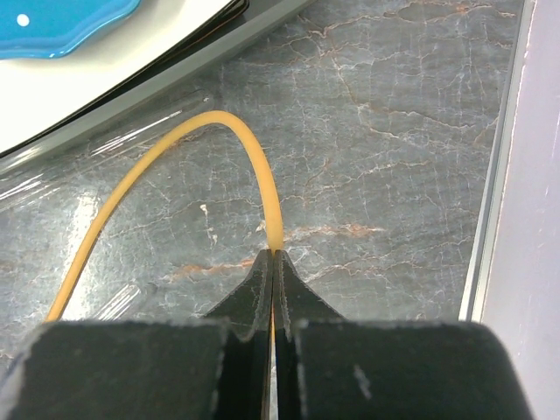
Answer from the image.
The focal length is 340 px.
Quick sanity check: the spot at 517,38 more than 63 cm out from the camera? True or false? false
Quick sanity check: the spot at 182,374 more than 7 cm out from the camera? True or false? false
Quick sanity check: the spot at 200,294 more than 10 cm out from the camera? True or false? true
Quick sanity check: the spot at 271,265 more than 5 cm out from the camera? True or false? true
